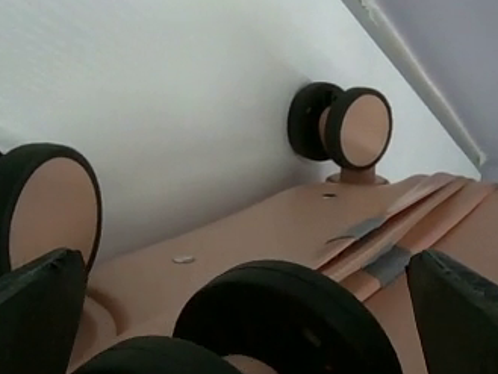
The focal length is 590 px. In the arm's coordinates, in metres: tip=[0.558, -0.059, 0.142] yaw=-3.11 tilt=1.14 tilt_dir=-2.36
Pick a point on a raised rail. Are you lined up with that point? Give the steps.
Raised rail: at (386, 28)
Going straight down, the gripper lands at: (49, 211)
Offset right in the picture ≈ 0.403 m
Offset up in the picture ≈ 0.071 m
Picture right, in the arm's axes = (cos(yaw), sin(yaw)) = (cos(-3.11), sin(-3.11)) = (-1.000, -0.032)
Picture up, in the arm's axes = (-sin(yaw), cos(yaw)) = (0.032, -1.000)
Move = offset right × picture right + offset up × picture up = 0.403 × (-1.000, -0.032) + 0.071 × (0.032, -1.000) = (-0.401, -0.084) m
Target = tip + move = (0.558, -0.059) + (-0.401, -0.084) = (0.157, -0.143) m
Length of the move = √((-0.401)² + (-0.084)²) = 0.410 m
Lined up (within 0.02 m)? 0.410 ≥ 0.02, so no
